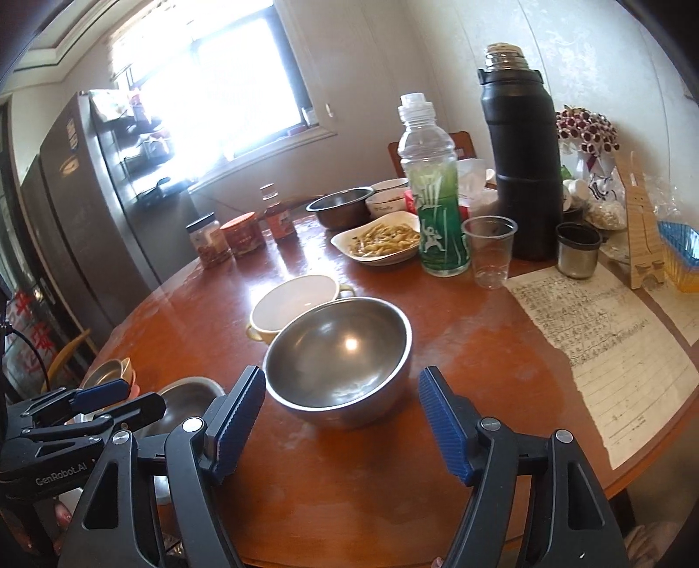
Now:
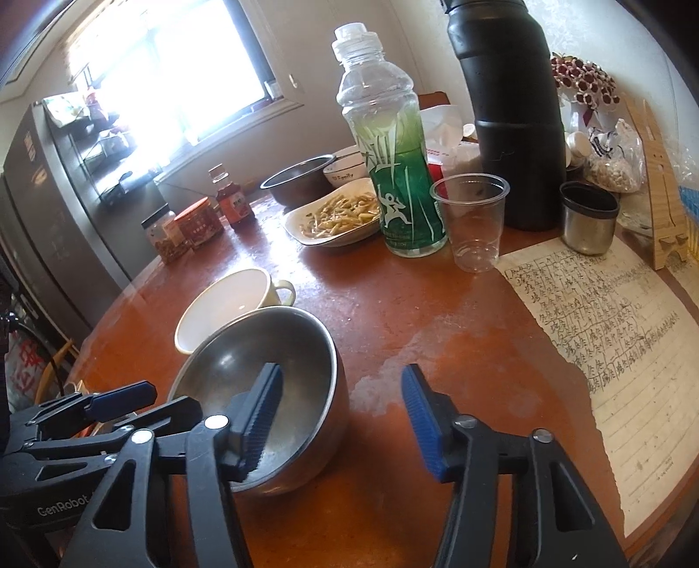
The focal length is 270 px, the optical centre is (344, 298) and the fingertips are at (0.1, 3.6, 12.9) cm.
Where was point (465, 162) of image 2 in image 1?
[486, 205]
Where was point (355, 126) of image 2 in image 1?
[410, 175]
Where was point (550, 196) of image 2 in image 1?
[548, 234]
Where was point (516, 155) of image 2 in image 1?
[525, 203]
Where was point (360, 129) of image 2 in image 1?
[416, 177]
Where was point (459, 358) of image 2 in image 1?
[480, 343]
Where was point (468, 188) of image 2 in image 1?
[487, 226]
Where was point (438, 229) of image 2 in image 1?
[463, 256]
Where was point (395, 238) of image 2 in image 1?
[431, 261]
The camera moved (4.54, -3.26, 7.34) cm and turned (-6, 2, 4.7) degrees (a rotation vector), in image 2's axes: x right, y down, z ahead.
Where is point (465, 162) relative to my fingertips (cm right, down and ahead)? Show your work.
Match in image 1: (486, 205)
Lens distortion: too large to triangulate
Depth ≈ 25.5 cm
Right of the camera ≈ 13.7 cm
Down from the camera ≈ -15.5 cm
Offset = (right, down, depth) − fingertips = (13.7, -15.5, 25.5) − (0.1, 3.6, 12.9) = (13.6, -19.1, 12.6) cm
Between the fingers? no
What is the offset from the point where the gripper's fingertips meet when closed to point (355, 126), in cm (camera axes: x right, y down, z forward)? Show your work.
Match in image 1: (410, 175)
Lens distortion: too large to triangulate
Depth ≈ 19.8 cm
Right of the camera ≈ 0.9 cm
Down from the camera ≈ -14.8 cm
Offset = (right, down, depth) − fingertips = (0.9, -14.8, 19.8) − (0.1, 3.6, 12.9) = (0.8, -18.4, 6.9) cm
Between the fingers? no
